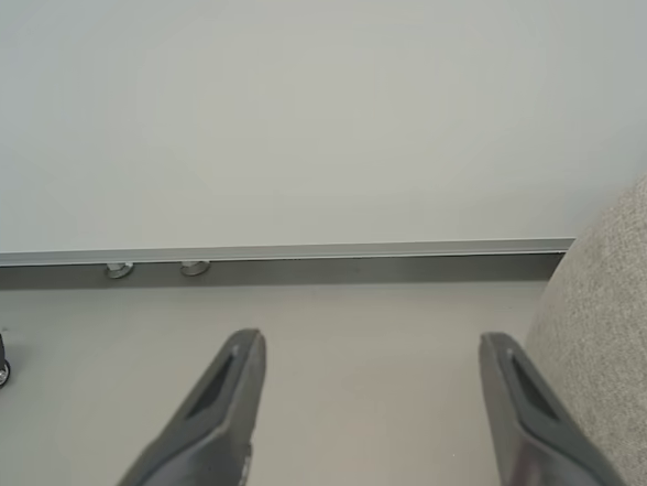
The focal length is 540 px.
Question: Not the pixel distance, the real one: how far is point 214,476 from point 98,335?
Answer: 25.2 in

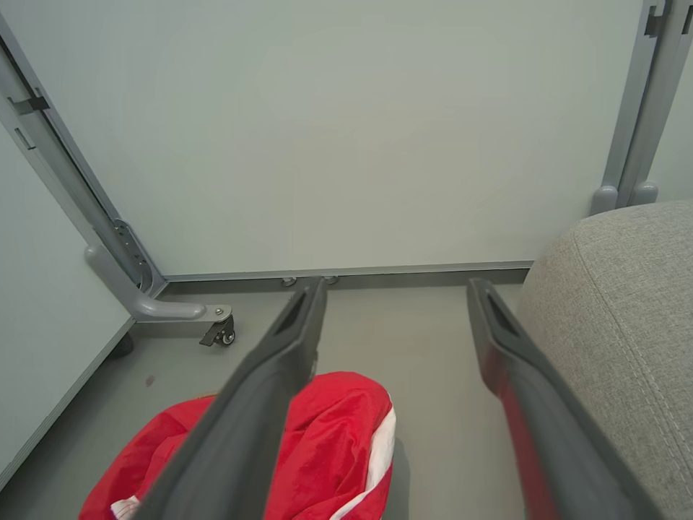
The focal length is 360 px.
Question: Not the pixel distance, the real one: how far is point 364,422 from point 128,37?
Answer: 25.7 in

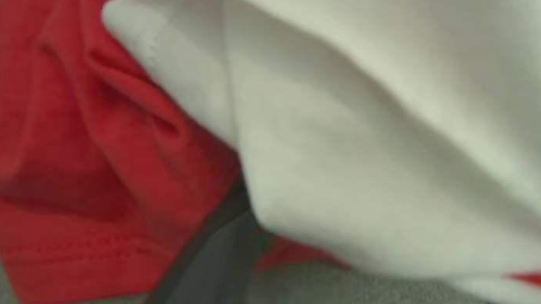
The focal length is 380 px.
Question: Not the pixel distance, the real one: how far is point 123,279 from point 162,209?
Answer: 1.7 in

